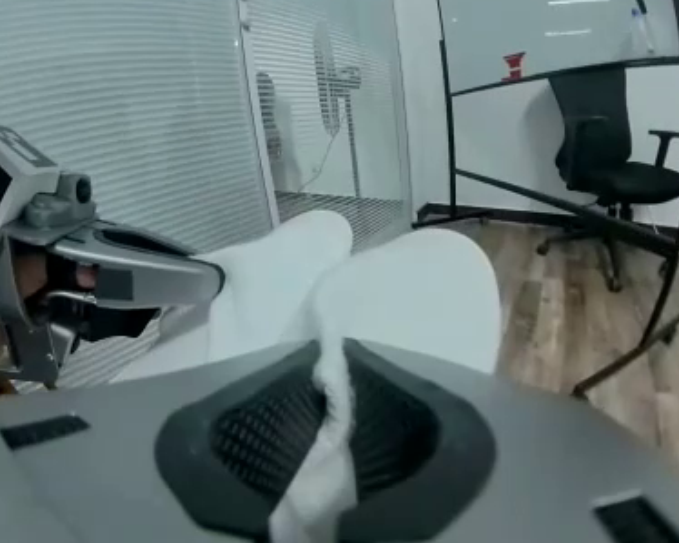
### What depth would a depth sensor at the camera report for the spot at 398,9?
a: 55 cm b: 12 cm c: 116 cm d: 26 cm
c

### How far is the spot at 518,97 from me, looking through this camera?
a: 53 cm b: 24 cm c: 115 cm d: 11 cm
c

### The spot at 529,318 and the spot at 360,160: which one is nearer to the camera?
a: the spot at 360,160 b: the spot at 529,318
b

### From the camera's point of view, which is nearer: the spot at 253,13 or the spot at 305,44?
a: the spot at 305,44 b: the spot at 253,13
b

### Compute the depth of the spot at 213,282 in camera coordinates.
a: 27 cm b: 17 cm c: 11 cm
b

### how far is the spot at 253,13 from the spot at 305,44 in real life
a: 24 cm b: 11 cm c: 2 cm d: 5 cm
a

